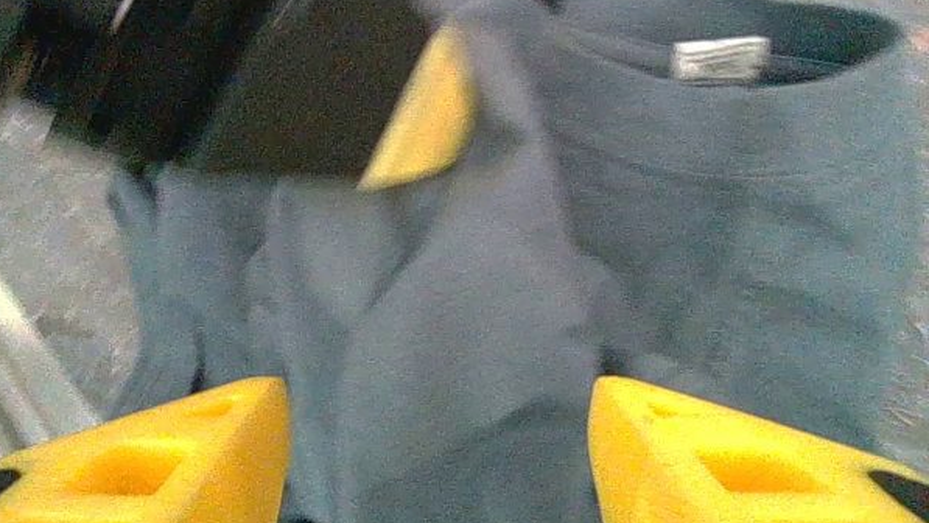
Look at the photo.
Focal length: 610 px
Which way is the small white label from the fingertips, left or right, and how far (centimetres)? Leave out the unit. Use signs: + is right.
9.1

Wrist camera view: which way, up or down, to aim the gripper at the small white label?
up

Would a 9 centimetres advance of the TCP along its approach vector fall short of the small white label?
Yes.

